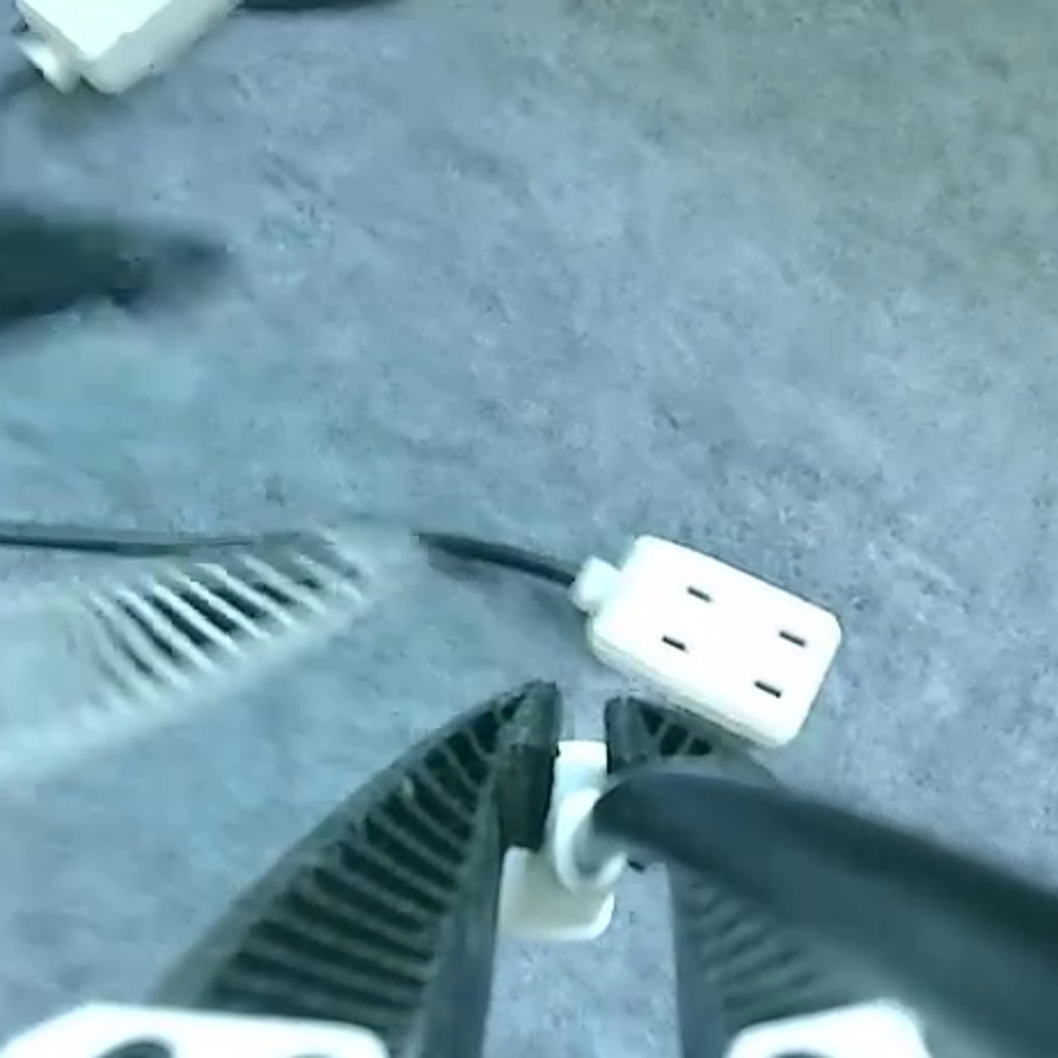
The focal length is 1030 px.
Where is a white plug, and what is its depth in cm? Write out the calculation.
Location: (738, 651)
Endpoints: (583, 573), (818, 691)
Size in the image = √((818 - 583)² + (691 - 573)²) = 263 px
True size ≈ 5.7 cm
Distance from the camera = focal length · true size / size in the image = 1030 · 5.7 / 263 = 22.3 cm
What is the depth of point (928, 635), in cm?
23.8
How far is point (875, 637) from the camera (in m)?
0.24
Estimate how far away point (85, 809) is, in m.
0.22
